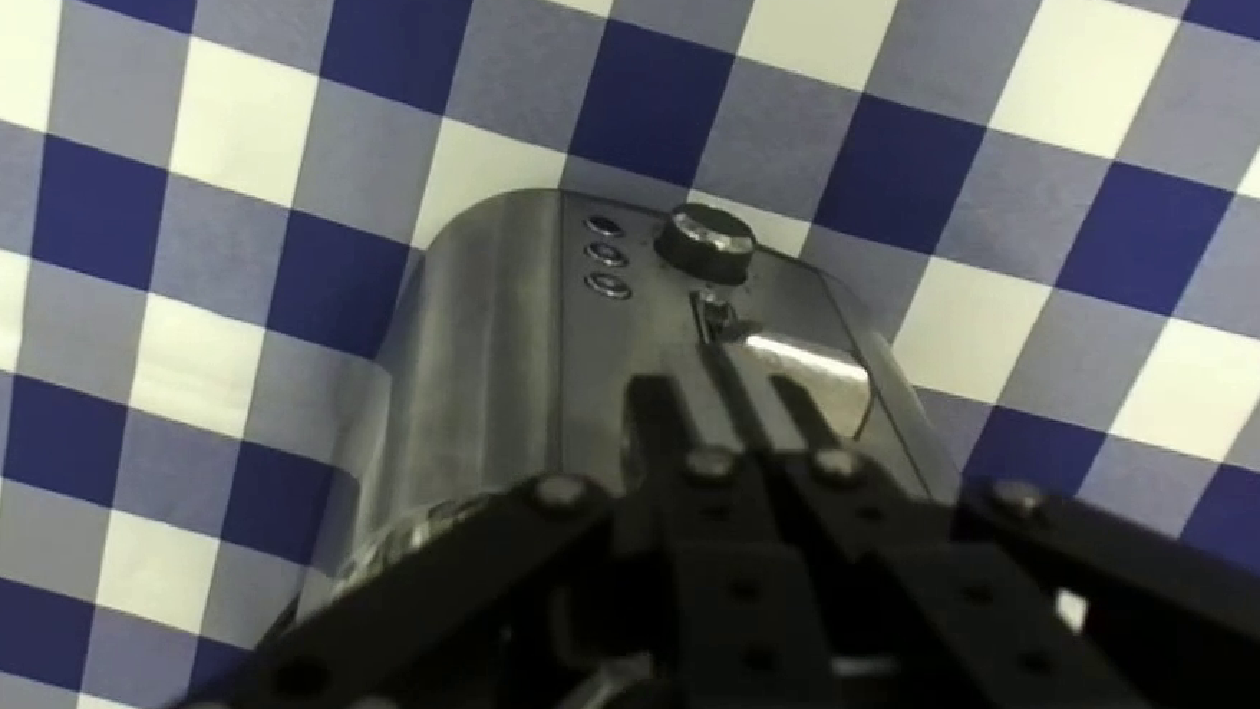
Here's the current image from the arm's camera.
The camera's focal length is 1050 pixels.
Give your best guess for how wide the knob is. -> 24 mm
